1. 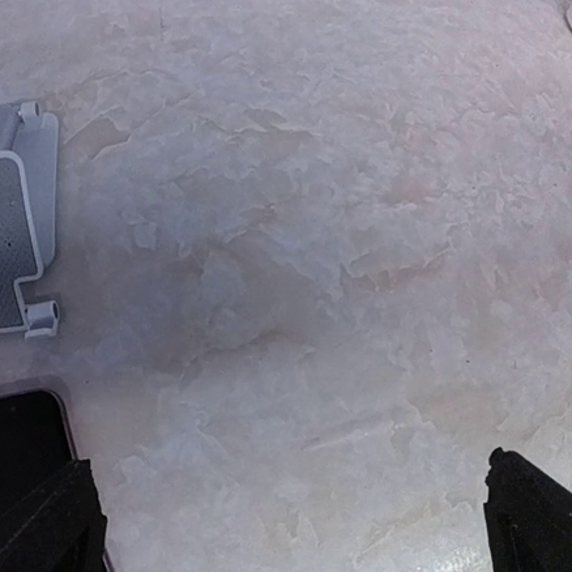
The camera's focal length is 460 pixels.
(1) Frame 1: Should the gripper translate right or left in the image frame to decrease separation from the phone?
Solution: left
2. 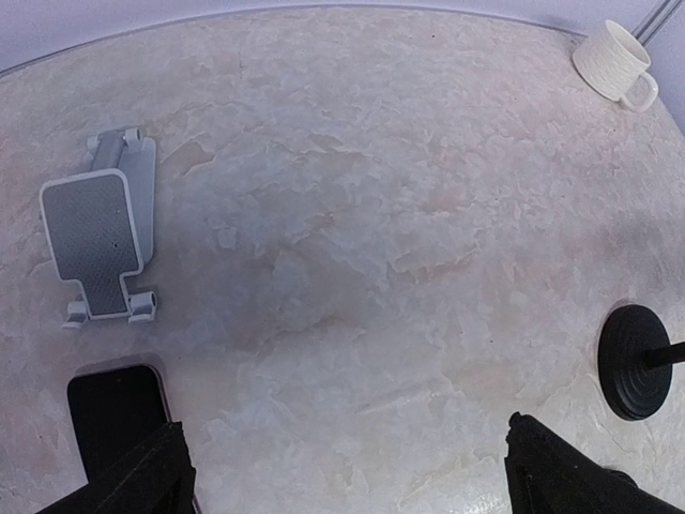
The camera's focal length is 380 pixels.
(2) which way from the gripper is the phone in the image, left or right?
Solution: left
